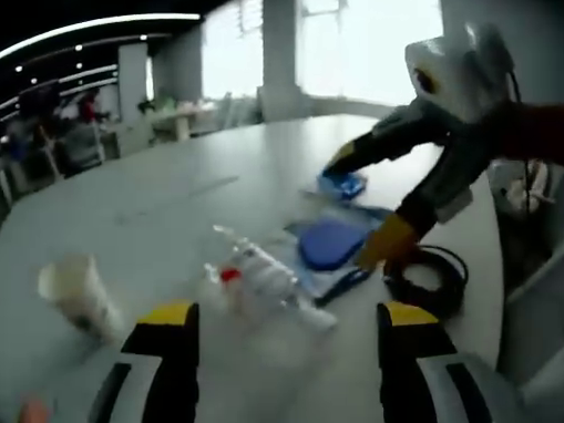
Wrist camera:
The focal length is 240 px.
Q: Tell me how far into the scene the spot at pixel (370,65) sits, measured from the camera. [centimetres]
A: Roughly 195.3 centimetres.
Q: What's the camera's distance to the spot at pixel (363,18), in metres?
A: It's about 1.728 metres away.
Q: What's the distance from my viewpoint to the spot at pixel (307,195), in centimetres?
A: Estimated at 45.7 centimetres.
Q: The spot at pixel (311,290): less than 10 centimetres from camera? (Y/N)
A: N
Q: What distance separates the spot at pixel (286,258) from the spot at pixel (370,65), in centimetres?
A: My estimate is 244.7 centimetres.
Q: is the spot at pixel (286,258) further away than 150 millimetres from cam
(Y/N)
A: Y
